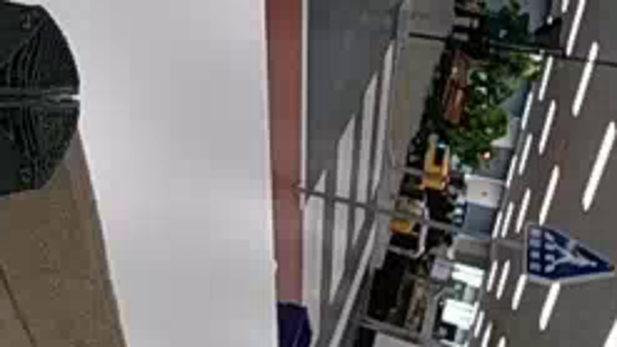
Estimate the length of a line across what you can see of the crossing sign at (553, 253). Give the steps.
Real span ~ 45.3 cm
Edge pixels: (525, 253), (598, 253)
Span in pixels = 598 - 525 = 73 px
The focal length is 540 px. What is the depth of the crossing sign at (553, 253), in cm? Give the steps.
Distance = focal length * real span / span in pixels = 540 * 45.3 / 73 = 335.1 cm
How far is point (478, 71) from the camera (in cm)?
1256.7
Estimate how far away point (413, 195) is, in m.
9.524
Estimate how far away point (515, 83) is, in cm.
1247.1
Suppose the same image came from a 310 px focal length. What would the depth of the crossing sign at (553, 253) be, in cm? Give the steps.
Distance = focal length * real span / span in pixels = 310 * 45.3 / 73 = 192.4 cm
